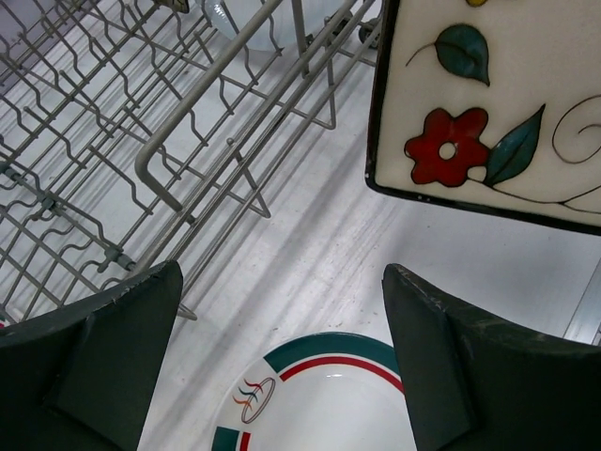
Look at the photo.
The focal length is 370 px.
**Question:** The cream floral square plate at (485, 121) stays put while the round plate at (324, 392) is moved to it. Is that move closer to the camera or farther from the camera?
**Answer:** closer

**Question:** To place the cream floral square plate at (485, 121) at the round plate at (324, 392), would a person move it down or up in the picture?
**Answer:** down

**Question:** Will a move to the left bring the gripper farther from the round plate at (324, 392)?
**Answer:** Yes

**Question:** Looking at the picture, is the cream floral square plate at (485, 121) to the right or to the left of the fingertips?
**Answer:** right

